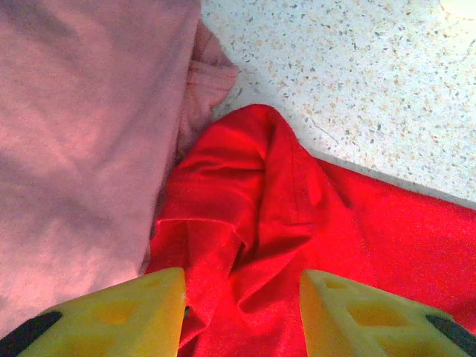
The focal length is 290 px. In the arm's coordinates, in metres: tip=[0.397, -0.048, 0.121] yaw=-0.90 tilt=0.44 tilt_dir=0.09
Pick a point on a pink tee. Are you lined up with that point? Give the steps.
Pink tee: at (75, 149)
Where the gripper would land: (209, 224)
Error right in the image ≈ -0.071 m
Error up in the image ≈ 0.042 m
Image right, in the arm's axes = (cos(yaw), sin(yaw)) = (cos(-0.90), sin(-0.90)) = (0.622, -0.783)
Image up, in the arm's axes = (-sin(yaw), cos(yaw)) = (0.783, 0.622)
Move = error right × image right + error up × image up = -0.071 × (0.622, -0.783) + 0.042 × (0.783, 0.622) = (-0.011, 0.082) m
Goal = tip + move = (0.397, -0.048) + (-0.011, 0.082) = (0.386, 0.034) m
Length of the move = √((-0.011)² + 0.082²) = 0.083 m
Lined up (within 0.02 m)? 0.083 ≥ 0.02, so no
